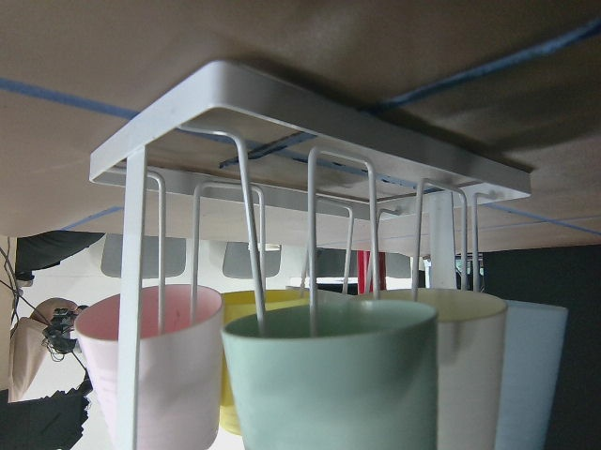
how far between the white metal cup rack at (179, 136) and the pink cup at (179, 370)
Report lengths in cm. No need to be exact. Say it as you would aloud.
eleven centimetres
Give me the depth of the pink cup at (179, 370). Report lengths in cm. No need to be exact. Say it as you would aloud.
twenty-one centimetres
